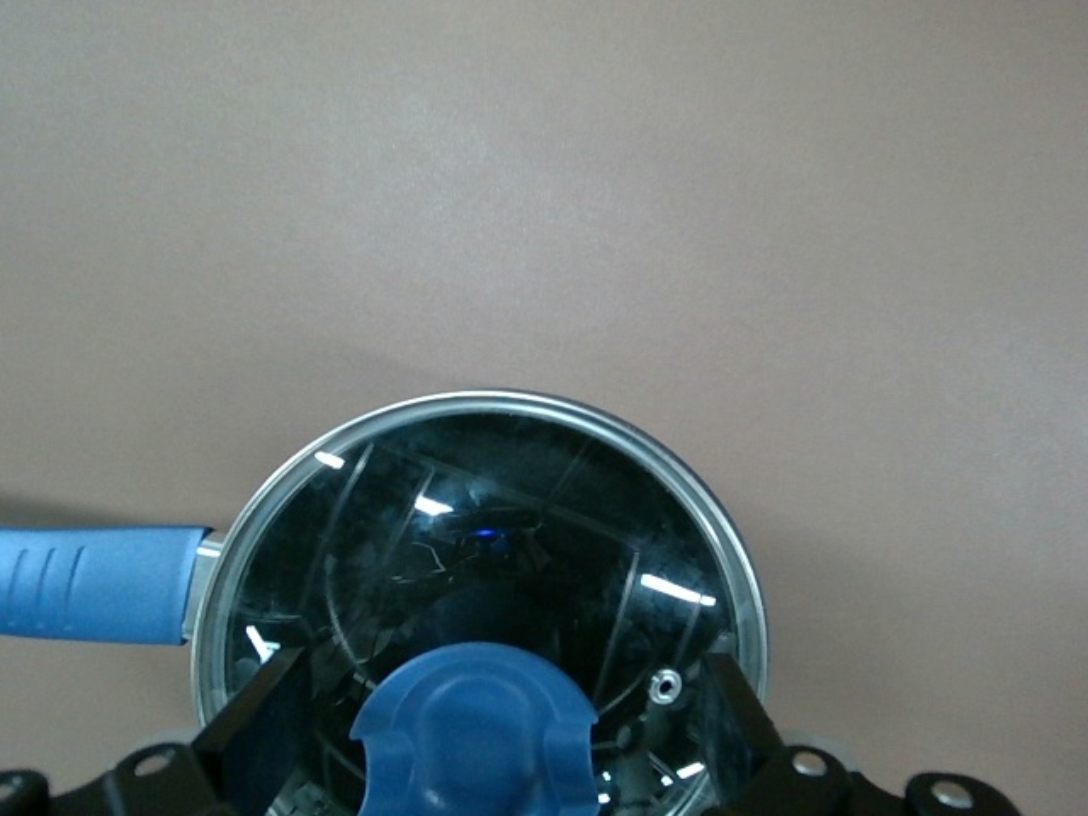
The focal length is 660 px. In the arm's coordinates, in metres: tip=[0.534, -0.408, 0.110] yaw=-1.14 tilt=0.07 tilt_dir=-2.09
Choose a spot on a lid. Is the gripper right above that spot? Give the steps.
Lid: pixel (527, 522)
Where the gripper would land: (507, 664)
Error right in the image ~ 0.007 m
Error up in the image ~ 0.024 m
Image right, in the arm's axes = (cos(yaw), sin(yaw)) = (cos(-1.14), sin(-1.14)) = (0.418, -0.909)
Image up, in the arm's axes = (-sin(yaw), cos(yaw)) = (0.909, 0.418)
Move = error right * image right + error up * image up = 0.007 * (0.418, -0.909) + 0.024 * (0.909, 0.418) = (0.025, 0.004) m
New position = tip + move = (0.534, -0.408) + (0.025, 0.004) = (0.559, -0.404) m
Distance to move = sqrt(0.025**2 + 0.004**2) = 0.025 m
Lined up (within 0.02 m)? 0.025 >= 0.02, so no
